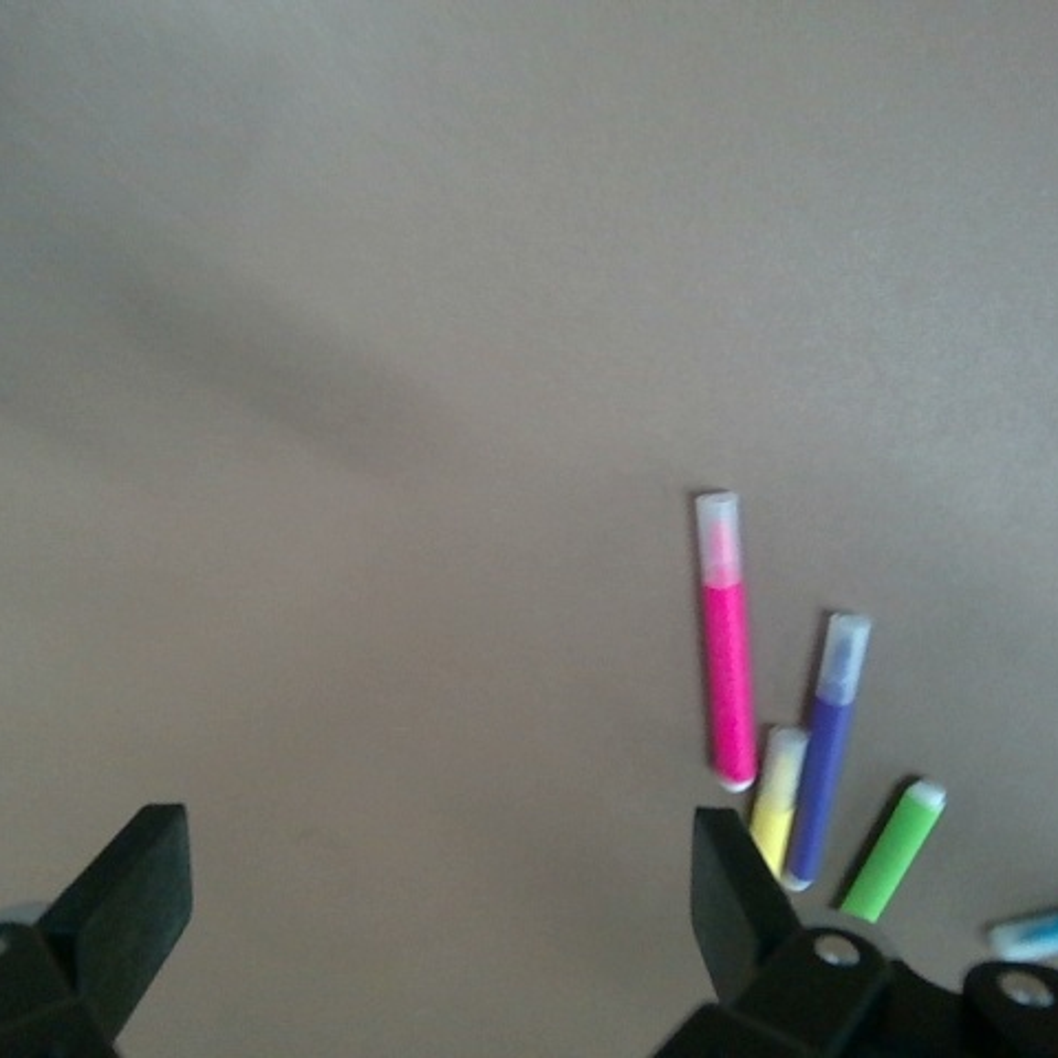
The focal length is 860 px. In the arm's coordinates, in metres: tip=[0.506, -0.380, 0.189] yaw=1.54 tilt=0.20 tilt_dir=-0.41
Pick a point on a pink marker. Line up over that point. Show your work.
Pink marker: at (717, 508)
Spot straight below the gripper: (504, 561)
Offset right in the image ~ 0.083 m
Offset up in the image ~ 0.025 m
Image right, in the arm's axes = (cos(yaw), sin(yaw)) = (cos(1.54), sin(1.54)) = (0.031, 1.000)
Image up, in the arm's axes = (-sin(yaw), cos(yaw)) = (-1.000, 0.031)
Move = offset right * image right + offset up * image up = 0.083 * (0.031, 1.000) + 0.025 * (-1.000, 0.031) = (-0.022, 0.084) m
Goal = tip + move = (0.506, -0.380) + (-0.022, 0.084) = (0.484, -0.296) m
Length of the move = sqrt((-0.022)**2 + 0.084**2) = 0.087 m
Already lined up (within 0.02 m)? 0.087 >= 0.02, so no
